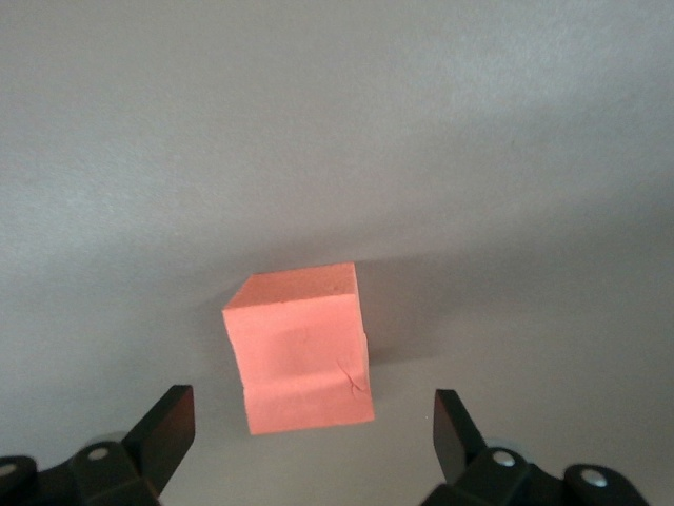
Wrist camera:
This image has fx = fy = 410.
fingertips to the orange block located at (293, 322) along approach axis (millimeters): 15
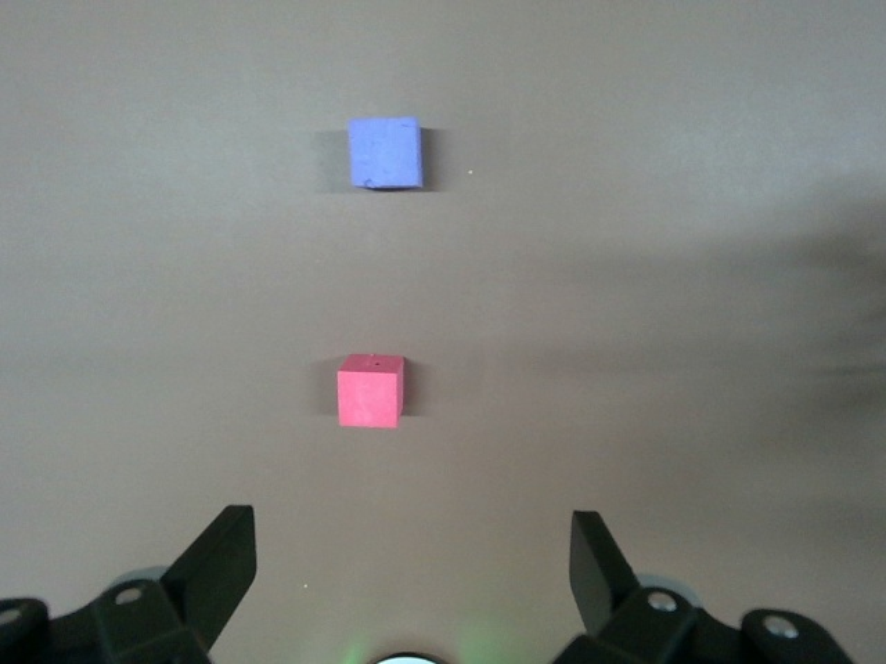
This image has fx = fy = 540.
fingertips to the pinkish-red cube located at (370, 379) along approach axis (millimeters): 374
